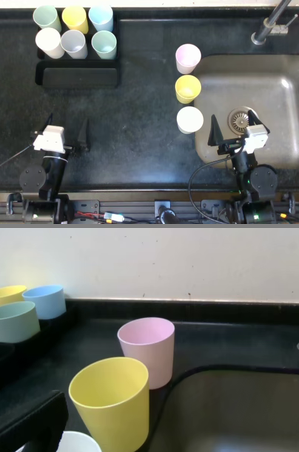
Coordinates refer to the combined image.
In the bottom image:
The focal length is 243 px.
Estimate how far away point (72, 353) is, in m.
0.464
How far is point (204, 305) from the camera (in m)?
0.514
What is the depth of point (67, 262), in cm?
53.6
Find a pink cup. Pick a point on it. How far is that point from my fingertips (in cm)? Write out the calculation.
Where the fingertips would meet: at (184, 398), depth ~ 9.9 cm
Pink cup: at (149, 351), depth ~ 31.3 cm
Ahead = object depth - fingertip depth = 31.3 - 9.9 = 21.4 cm
Right of the fingertips ~ -4.5 cm
Down from the fingertips ~ 0.4 cm
Straight-line distance = sqrt(ahead**2 + right**2 + down**2) = sqrt(21.4**2 + (-4.5)**2 + 0.4**2) = 21.9 cm
